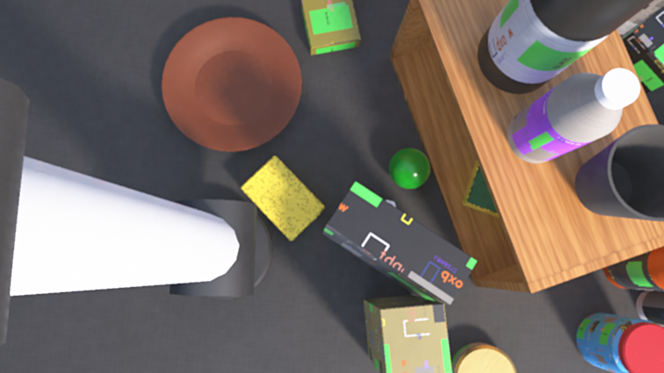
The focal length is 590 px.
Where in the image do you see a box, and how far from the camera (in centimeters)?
(330, 20), 85.3 centimeters

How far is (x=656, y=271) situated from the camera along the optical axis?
72.2cm

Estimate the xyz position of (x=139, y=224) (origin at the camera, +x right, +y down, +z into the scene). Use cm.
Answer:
(-13.3, 2.6, 40.7)

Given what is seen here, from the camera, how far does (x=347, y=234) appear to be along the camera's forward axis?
0.650 m

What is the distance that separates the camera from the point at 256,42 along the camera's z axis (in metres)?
0.862

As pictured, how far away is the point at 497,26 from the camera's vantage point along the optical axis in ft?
1.941

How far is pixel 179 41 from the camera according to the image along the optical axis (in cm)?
84.4

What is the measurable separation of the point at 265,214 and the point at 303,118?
15.2cm

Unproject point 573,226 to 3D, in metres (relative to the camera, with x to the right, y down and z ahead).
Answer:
(0.260, 0.043, 0.640)

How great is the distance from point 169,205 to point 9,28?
21.84 inches

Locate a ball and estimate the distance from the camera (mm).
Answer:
[409, 168], 801 mm

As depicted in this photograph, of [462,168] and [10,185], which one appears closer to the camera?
[10,185]

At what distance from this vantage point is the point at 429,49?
0.873 m

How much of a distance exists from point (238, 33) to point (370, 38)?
7.69 inches

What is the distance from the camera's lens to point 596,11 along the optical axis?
0.450 metres

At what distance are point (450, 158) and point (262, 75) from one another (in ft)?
0.979

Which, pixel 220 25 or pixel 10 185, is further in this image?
pixel 220 25

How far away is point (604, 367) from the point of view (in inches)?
30.64

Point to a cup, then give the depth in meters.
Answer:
(643, 175), 0.626 meters
